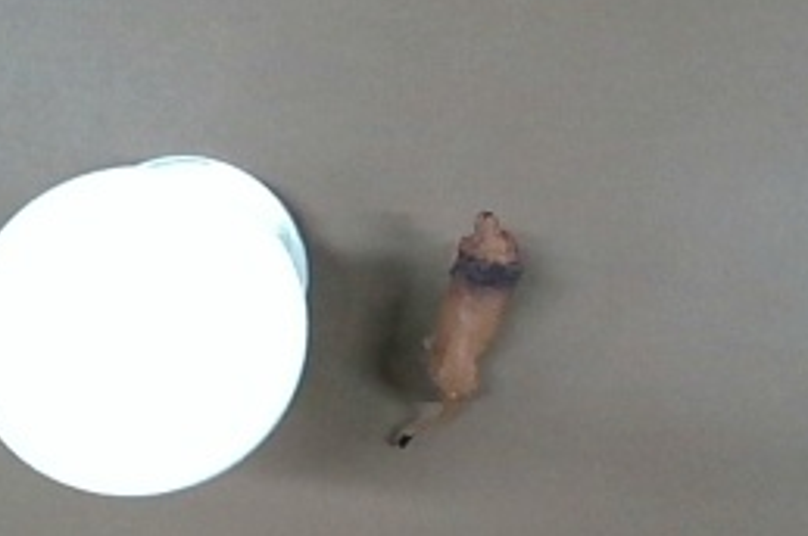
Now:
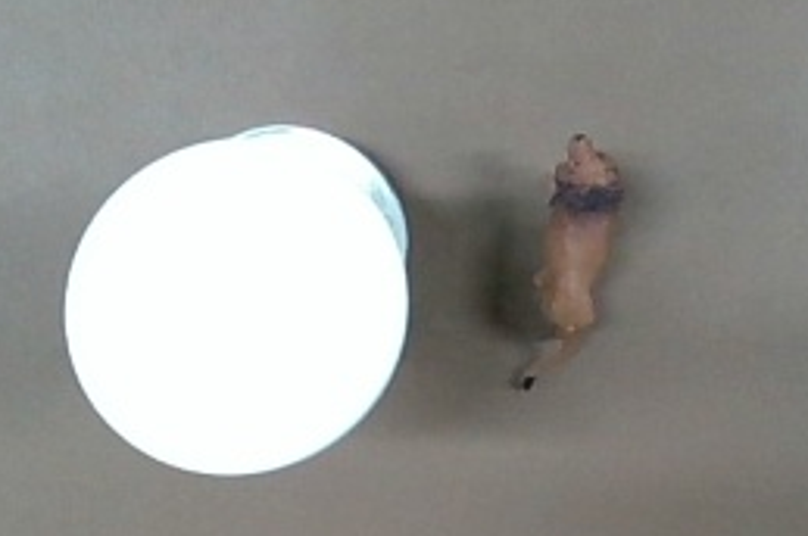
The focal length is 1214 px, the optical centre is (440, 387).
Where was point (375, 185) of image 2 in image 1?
[286, 230]
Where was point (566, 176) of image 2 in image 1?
[469, 248]
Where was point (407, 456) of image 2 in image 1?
[277, 497]
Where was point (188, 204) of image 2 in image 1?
[105, 225]
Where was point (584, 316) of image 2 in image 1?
[468, 384]
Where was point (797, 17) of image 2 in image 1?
[703, 132]
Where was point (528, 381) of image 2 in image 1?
[404, 439]
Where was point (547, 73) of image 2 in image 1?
[464, 147]
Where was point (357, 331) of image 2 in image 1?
[253, 372]
